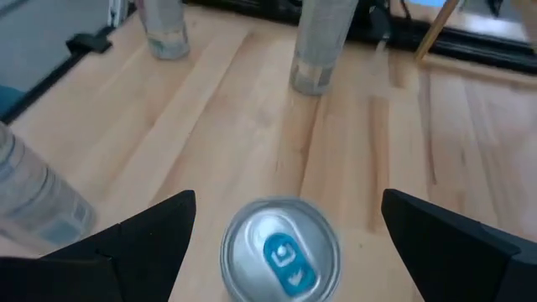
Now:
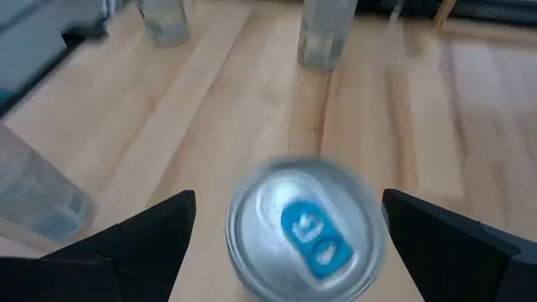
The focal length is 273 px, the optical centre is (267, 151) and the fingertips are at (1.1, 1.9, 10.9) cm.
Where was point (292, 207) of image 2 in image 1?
[273, 239]
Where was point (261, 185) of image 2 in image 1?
[250, 219]
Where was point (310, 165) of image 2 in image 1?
[290, 205]
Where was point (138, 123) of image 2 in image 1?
[138, 136]
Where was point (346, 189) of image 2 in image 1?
[318, 226]
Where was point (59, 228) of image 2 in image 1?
[61, 234]
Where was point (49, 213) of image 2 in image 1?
[53, 220]
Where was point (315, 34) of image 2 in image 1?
[306, 62]
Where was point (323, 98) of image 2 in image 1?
[311, 121]
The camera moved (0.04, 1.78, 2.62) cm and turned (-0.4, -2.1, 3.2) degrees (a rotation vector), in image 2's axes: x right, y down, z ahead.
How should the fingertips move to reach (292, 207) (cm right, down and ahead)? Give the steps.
Same point in image 1: (273, 239)
Lens distortion: small
With the camera's turn undone = (273, 239) rotated by (0.4, 2.1, -3.2) degrees = (288, 236)
Disparity in y = 236 - 207 = 29 px
Pixels from centre = 236 - 151 = 85 px
Depth = (focal length · move down - pixels from centre · move ahead) / disparity = (273 · 1.78 - 85 · 2.62) / 29 = (485.94 - 222.7) / 29 = 263.24 / 29 = 9.1 cm
Right of the camera = (x - centre x) · depth / focal length = (292 - 267) · 9.1 / 273 = 0.8 cm
Down from the camera = (y - centre y) · depth / focal length = (207 - 151) · 9.1 / 273 = 1.9 cm
From the fingertips = (right, down, depth) - fingertips = (0.8, 1.9, 9.1) - (1.1, 1.9, 10.9) = (-0.3, 0.0, -1.8) cm
If I closed now, would that point be between the fingertips? yes
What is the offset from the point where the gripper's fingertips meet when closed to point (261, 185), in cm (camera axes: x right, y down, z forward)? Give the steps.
Same point in image 1: (250, 219)
Lens distortion: small
With the camera's turn undone = (250, 219) rotated by (0.4, 2.1, -3.2) degrees = (264, 217)
Disparity in y = 217 - 185 = 32 px
Pixels from centre = 217 - 151 = 66 px
Depth = (focal length · move down - pixels from centre · move ahead) / disparity = (273 · 1.78 - 66 · 2.62) / 32 = (485.94 - 172.92) / 32 = 313.02 / 32 = 9.8 cm
Right of the camera = (x - centre x) · depth / focal length = (261 - 267) · 9.8 / 273 = -0.2 cm
Down from the camera = (y - centre y) · depth / focal length = (185 - 151) · 9.8 / 273 = 1.2 cm
From the fingertips = (right, down, depth) - fingertips = (-0.2, 1.2, 9.8) - (1.1, 1.9, 10.9) = (-1.3, -0.7, -1.1) cm
If I closed now, would that point be between the fingertips? yes
